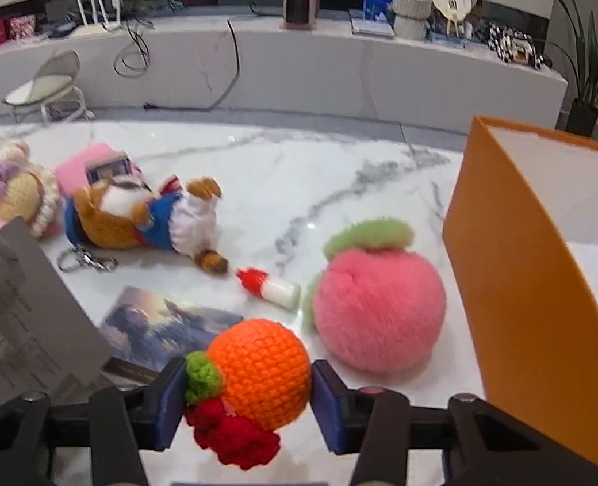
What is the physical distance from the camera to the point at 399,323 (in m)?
0.236

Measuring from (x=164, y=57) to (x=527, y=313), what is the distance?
4.978 ft

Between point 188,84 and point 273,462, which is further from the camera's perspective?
point 188,84

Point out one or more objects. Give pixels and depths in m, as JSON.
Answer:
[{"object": "grey card", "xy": [6, 323], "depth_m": 0.168}, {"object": "orange box", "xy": [545, 317], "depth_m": 0.195}]

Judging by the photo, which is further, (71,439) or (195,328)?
(195,328)

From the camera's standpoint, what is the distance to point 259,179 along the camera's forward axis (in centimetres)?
42.0

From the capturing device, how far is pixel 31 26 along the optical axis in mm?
1555

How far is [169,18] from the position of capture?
1.508 meters

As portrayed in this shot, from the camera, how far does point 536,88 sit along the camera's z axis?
1328mm

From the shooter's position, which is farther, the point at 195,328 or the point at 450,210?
the point at 450,210

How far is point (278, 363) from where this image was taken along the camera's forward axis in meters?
0.127

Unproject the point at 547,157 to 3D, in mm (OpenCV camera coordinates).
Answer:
(217, -76, 326)

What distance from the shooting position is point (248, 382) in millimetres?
123

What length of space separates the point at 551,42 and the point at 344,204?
166.6 cm

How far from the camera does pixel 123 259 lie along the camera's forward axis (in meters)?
0.331

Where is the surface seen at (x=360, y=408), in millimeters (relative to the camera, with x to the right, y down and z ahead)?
(16, 42, 104)

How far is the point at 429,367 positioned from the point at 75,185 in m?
0.339

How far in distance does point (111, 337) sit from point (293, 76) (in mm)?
1347
